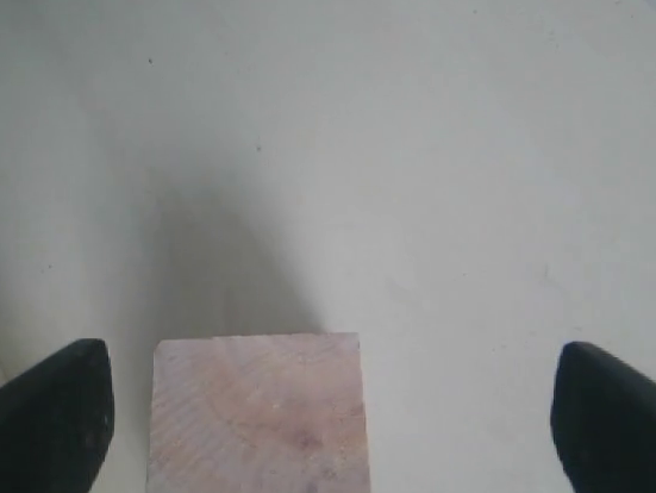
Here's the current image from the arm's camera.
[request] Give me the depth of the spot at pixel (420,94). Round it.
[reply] 28cm
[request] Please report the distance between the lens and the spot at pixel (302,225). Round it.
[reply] 25cm
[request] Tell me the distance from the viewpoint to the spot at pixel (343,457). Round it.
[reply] 17cm
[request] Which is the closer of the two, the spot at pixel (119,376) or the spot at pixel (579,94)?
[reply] the spot at pixel (119,376)
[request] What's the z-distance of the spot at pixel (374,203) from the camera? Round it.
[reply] 26cm
